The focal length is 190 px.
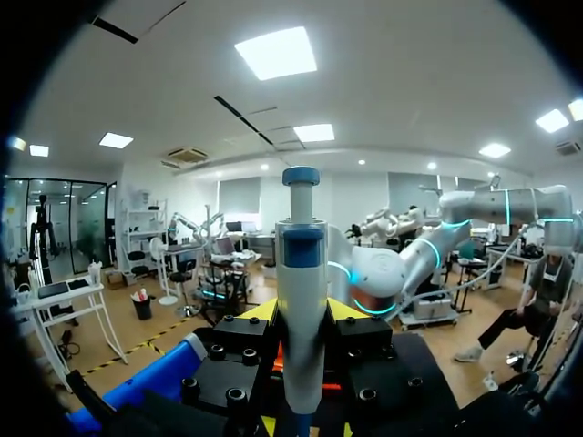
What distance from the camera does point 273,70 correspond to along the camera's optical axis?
133.4 cm

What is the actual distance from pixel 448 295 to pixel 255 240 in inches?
194.79

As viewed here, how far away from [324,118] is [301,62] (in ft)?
4.195

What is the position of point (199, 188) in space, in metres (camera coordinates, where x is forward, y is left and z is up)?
(5.449, 3.220, 1.275)

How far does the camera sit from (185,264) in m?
1.965

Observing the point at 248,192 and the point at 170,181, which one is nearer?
the point at 170,181

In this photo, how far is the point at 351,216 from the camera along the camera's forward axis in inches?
199.09

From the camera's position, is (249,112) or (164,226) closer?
(249,112)

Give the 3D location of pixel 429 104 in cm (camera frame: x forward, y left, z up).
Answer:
(163.5, -160.8, 154.9)

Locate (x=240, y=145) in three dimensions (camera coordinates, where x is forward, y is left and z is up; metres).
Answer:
(3.341, 1.160, 1.592)

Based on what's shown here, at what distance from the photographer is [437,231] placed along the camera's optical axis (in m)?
0.450

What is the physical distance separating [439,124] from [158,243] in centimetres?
453.8

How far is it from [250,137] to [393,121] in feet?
7.725

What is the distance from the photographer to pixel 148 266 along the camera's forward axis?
3277mm

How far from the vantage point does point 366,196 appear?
4.981 meters

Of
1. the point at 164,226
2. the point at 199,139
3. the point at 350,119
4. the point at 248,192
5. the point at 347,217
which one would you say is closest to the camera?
the point at 350,119

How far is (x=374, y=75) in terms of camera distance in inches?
54.20

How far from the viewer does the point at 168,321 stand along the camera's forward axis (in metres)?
1.744

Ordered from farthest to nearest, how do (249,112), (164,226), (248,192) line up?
(248,192)
(164,226)
(249,112)

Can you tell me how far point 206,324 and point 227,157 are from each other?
138.87 inches

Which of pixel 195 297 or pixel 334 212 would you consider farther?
pixel 334 212

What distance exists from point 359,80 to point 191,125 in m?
2.337

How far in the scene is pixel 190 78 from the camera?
4.141 feet
